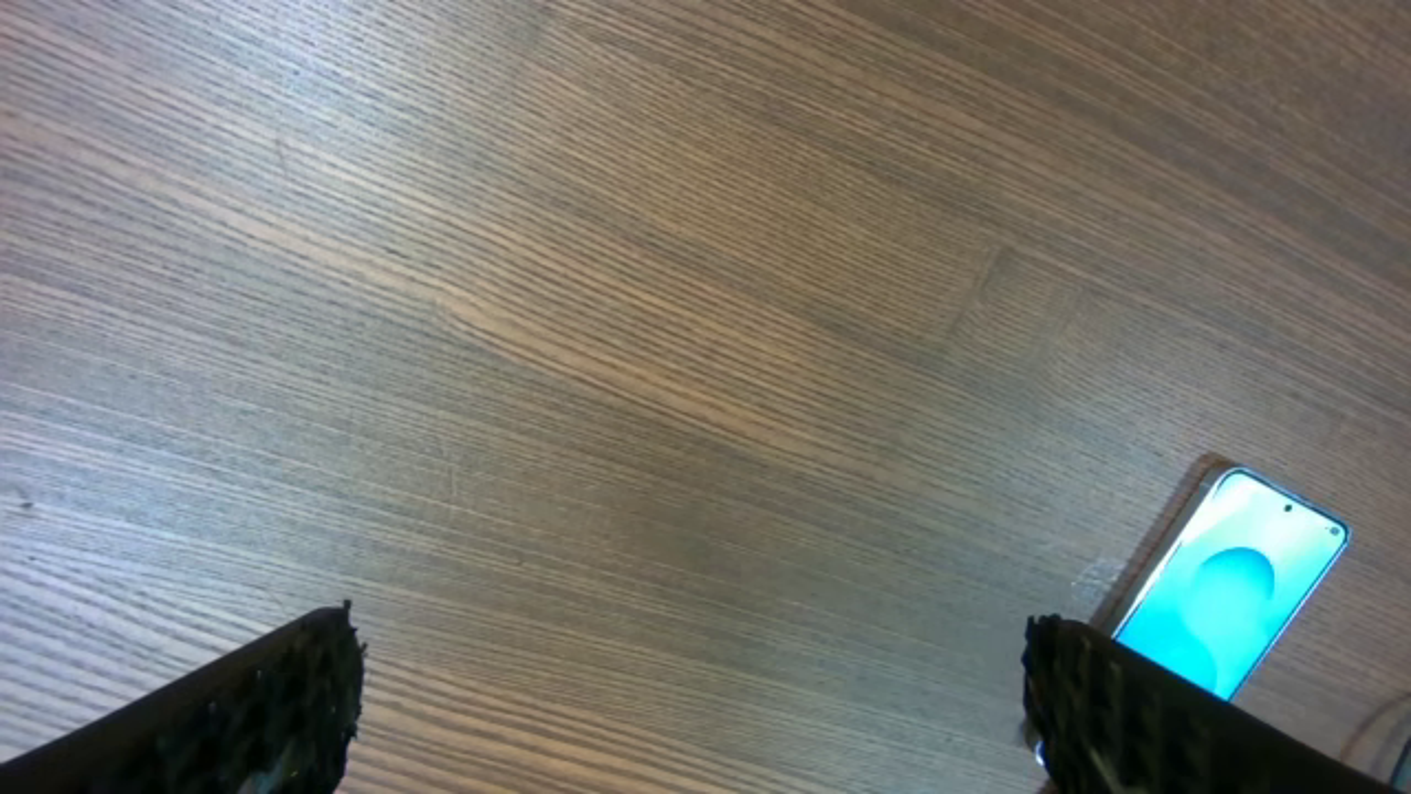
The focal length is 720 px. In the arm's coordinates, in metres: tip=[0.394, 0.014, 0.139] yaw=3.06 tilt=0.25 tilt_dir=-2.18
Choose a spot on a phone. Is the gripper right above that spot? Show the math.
Phone: pixel (1257, 543)
Spot straight below the gripper: (645, 393)
Gap right in the picture ≈ 0.243 m
Gap up in the picture ≈ -0.064 m
Picture right, in the arm's axes = (cos(yaw), sin(yaw)) = (cos(3.06), sin(3.06)) = (-0.997, 0.082)
Picture up, in the arm's axes = (-sin(yaw), cos(yaw)) = (-0.082, -0.997)
Move = gap right * picture right + gap up * picture up = 0.243 * (-0.997, 0.082) + (-0.064) * (-0.082, -0.997) = (-0.237, 0.084) m
New position = tip + move = (0.394, 0.014) + (-0.237, 0.084) = (0.157, 0.098) m
Distance to move = sqrt((-0.237)^2 + 0.084^2) = 0.251 m
Lined up (within 0.02 m)? 0.251 >= 0.02, so no
